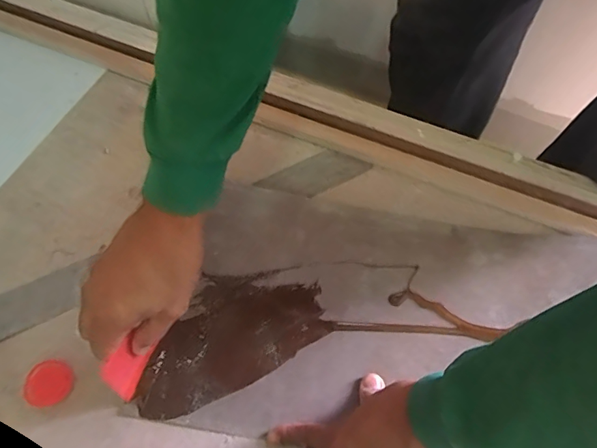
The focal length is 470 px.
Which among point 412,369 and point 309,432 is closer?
point 309,432

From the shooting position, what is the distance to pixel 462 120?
0.695 meters

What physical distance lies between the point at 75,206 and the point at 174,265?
10.35 inches

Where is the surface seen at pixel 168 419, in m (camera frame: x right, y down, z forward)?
(-0.125, 0.189, 0.456)

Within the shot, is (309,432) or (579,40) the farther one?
(579,40)

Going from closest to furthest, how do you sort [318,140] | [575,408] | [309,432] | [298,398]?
[575,408], [309,432], [298,398], [318,140]

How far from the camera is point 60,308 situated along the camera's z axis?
506 mm

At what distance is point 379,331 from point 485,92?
15.77 inches

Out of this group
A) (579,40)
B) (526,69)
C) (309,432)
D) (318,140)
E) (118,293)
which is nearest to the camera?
(118,293)

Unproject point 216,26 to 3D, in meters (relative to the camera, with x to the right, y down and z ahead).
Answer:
(-0.055, -0.133, 0.318)

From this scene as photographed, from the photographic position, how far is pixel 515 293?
521 millimetres

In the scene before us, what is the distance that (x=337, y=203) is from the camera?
575mm

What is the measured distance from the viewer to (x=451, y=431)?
30.0cm

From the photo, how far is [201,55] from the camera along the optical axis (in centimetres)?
33.0

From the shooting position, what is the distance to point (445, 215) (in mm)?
574

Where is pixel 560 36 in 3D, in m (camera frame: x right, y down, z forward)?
(0.442, -0.318, 0.799)

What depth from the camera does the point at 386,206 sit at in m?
0.580

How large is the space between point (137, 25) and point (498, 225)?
537mm

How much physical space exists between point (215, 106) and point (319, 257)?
0.243 meters

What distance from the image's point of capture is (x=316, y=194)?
583 mm

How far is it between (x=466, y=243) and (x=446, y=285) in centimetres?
6.2

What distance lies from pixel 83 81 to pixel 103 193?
0.187m

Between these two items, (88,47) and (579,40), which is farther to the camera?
(579,40)
